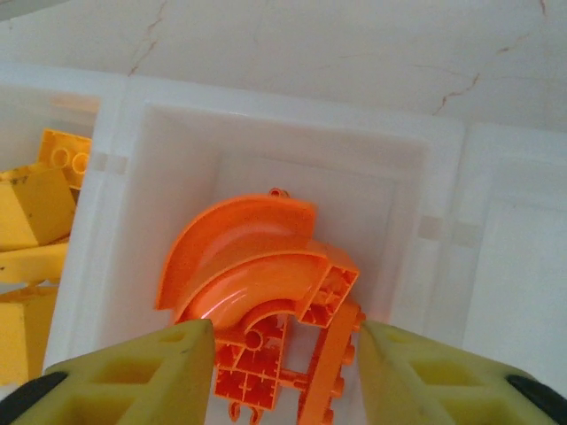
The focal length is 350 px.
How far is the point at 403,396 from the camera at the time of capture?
6.2 cm

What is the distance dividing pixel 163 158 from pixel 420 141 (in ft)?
0.323

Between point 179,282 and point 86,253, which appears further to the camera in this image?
point 179,282

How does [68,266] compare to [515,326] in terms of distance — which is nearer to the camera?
[68,266]

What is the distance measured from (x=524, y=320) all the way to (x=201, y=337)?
0.533 ft

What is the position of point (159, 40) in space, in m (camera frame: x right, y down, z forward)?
(-0.078, -0.109, 0.219)

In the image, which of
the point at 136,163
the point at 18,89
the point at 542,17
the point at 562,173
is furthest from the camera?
the point at 542,17

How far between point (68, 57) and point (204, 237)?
6.89 inches

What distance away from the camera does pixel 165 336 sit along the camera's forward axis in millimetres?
80

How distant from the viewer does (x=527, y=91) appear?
17.3 centimetres

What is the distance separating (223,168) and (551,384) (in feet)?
0.641

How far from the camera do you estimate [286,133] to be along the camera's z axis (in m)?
0.127

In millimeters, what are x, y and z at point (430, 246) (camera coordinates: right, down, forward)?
(45, 10, 106)

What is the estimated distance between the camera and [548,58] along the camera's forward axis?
172 mm

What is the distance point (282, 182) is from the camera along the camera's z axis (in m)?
0.192

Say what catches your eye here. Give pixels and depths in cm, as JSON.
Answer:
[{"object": "tray", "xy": [434, 230], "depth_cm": 10.6}]

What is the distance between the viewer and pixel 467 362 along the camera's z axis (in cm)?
6.9

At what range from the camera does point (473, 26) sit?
180mm
